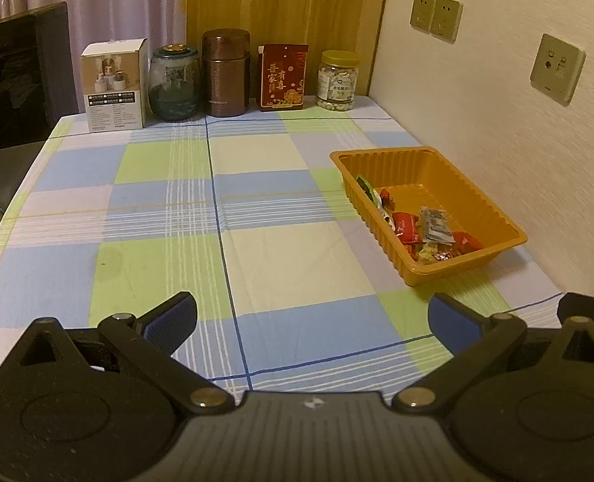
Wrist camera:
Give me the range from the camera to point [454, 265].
38.6 cm
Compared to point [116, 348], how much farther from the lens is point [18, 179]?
72.2 cm
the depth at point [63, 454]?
4.1 cm
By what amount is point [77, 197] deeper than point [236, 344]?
14.6 cm
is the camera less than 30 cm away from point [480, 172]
no
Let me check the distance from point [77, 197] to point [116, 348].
55.5 cm
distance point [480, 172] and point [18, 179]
118.6 cm
